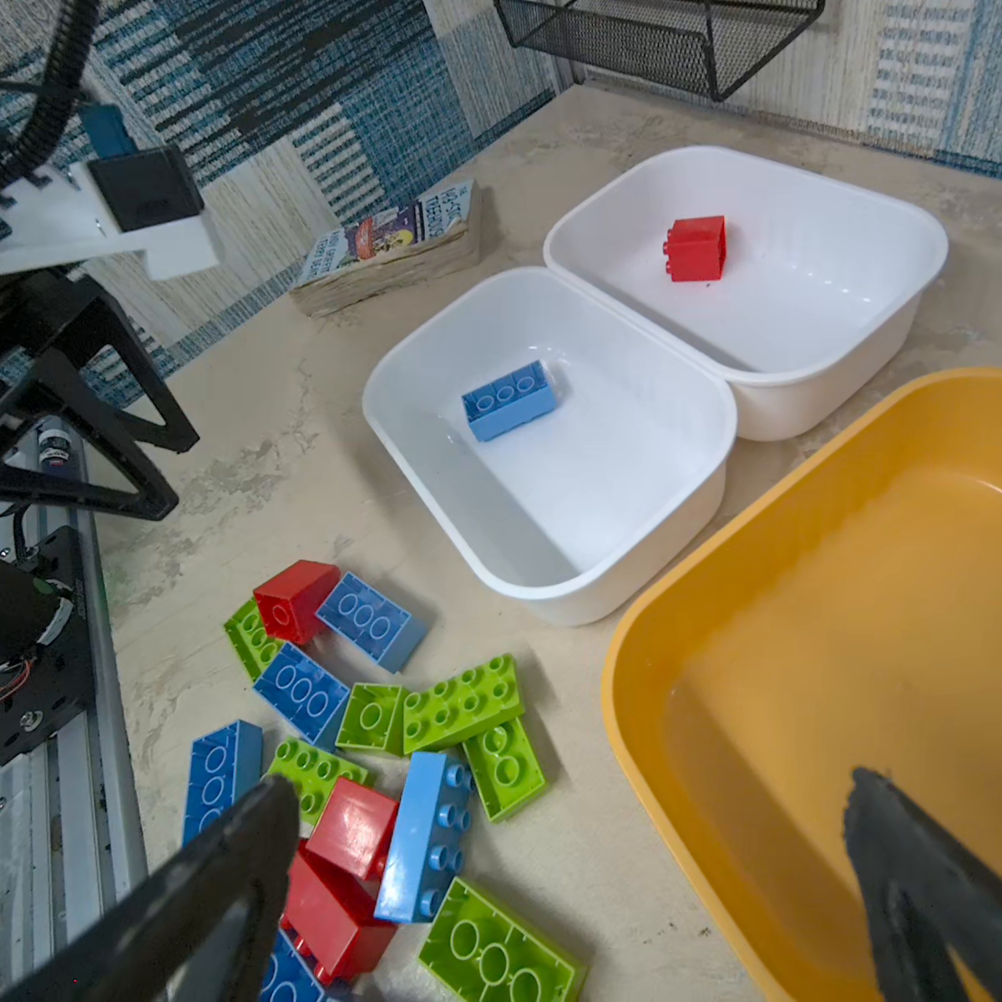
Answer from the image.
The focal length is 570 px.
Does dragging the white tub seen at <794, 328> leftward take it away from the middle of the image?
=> no
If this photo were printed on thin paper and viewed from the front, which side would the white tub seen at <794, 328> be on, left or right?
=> right
